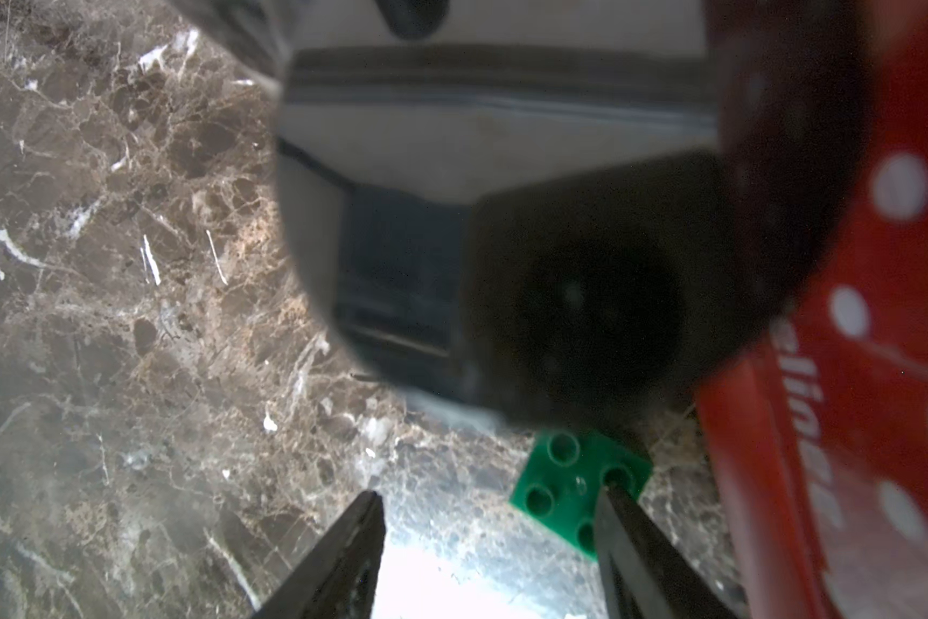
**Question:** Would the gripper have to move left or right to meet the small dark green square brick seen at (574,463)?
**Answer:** right

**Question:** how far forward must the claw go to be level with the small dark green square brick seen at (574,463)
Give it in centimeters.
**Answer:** 1.2 cm

